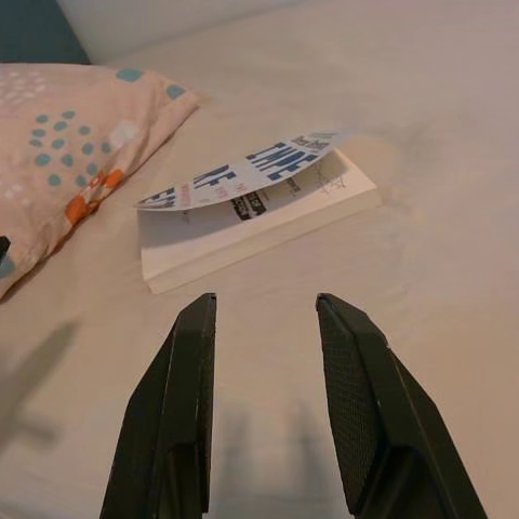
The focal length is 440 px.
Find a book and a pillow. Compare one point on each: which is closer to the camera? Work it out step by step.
Book: pixel (193, 242), depth ≈ 35.9 cm
Pillow: pixel (13, 150), depth ≈ 43.3 cm
Compare the depths: 35.9 < 43.3
Closer: book
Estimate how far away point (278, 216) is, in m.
0.346
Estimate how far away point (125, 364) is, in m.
0.291
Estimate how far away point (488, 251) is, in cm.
25.8
